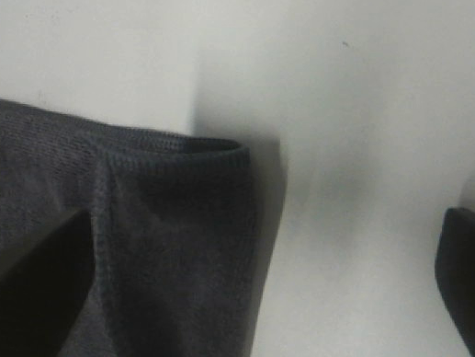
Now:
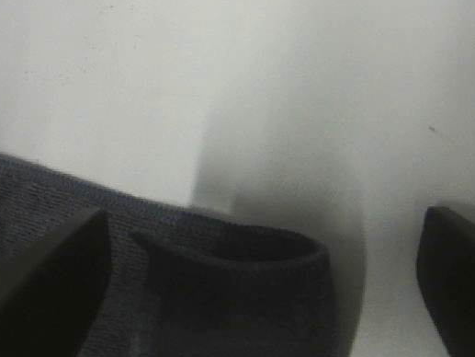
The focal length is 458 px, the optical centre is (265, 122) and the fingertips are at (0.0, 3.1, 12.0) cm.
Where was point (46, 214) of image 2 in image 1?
[34, 138]
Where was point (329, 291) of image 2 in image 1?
[242, 181]
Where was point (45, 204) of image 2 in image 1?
[35, 130]
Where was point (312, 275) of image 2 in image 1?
[224, 166]
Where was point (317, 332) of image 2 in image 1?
[234, 215]
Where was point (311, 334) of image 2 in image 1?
[228, 216]
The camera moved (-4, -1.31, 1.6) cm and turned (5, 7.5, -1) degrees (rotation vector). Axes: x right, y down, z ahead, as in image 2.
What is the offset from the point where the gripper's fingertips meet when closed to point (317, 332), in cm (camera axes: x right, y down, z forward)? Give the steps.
Match in image 1: (234, 215)
Lens distortion: small
Without the rotation = (234, 215) rotated by (-5, -7.5, 1) degrees = (169, 259)
Disparity in x = 169 - 317 = -148 px
Pixels from centre = 169 - 265 = -96 px
Depth = (focal length · move right - pixels from centre · move ahead) / disparity = (458 · (-4) - (-96) · 1.6) / (-148) = (-1832 - (-153.6)) / (-148) = -1678.4 / (-148) = 11.3 cm
Right of the camera = (x - centre x) · depth / focal length = (317 - 265) · 11.3 / 458 = 1.3 cm
Down from the camera = (y - centre y) · depth / focal length = (332 - 122) · 11.3 / 458 = 5.2 cm
Offset = (right, down, depth) - fingertips = (1.3, 5.2, 11.3) - (0.0, 3.1, 12.0) = (1.3, 2.1, -0.7) cm
Would closing now pinch that exact spot? maybe
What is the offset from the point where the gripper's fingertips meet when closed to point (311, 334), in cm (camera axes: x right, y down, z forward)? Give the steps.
Match in image 1: (228, 216)
Lens distortion: small
Without the rotation = (228, 216) rotated by (-5, -7.5, 1) degrees = (163, 260)
Disparity in x = 163 - 311 = -148 px
Pixels from centre = 163 - 265 = -102 px
Depth = (focal length · move right - pixels from centre · move ahead) / disparity = (458 · (-4) - (-102) · 1.6) / (-148) = (-1832 - (-163.2)) / (-148) = -1668.8 / (-148) = 11.3 cm
Right of the camera = (x - centre x) · depth / focal length = (311 - 265) · 11.3 / 458 = 1.1 cm
Down from the camera = (y - centre y) · depth / focal length = (334 - 122) · 11.3 / 458 = 5.2 cm
Offset = (right, down, depth) - fingertips = (1.1, 5.2, 11.3) - (0.0, 3.1, 12.0) = (1.1, 2.1, -0.7) cm
Would closing now pinch that exact spot? maybe
